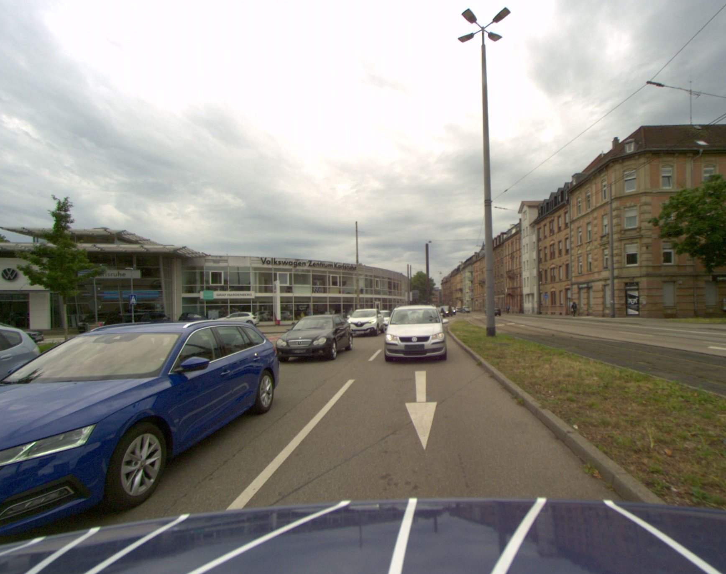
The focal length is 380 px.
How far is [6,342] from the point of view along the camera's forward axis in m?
7.67

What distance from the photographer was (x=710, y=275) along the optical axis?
31145 mm

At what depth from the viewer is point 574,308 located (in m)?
40.8

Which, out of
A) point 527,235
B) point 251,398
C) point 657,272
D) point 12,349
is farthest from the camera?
point 527,235

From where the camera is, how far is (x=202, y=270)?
41224 millimetres

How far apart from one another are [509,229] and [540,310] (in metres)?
24.7

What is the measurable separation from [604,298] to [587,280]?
13.2 feet

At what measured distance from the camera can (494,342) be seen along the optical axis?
14.6 metres

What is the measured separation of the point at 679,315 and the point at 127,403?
41.6m

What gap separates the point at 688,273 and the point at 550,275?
66.5 feet

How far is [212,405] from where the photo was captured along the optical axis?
14.5ft

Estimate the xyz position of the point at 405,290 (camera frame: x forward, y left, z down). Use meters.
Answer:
(66.41, -7.95, 0.77)

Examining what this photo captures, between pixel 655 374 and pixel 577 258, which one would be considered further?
pixel 577 258

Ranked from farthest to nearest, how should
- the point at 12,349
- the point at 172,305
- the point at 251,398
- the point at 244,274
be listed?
the point at 244,274 → the point at 172,305 → the point at 12,349 → the point at 251,398

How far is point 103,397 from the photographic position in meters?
3.68

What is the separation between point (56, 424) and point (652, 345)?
1610 cm

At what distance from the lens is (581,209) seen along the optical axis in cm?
4160

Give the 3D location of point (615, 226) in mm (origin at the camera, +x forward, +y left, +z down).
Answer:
(34219, -24569, -5837)

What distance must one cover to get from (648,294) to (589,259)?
30.6 ft

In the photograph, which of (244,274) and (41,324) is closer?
(41,324)

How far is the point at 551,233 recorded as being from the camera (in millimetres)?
51212

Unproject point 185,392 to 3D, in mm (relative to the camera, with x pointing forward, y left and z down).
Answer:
(4077, 1754, 1071)
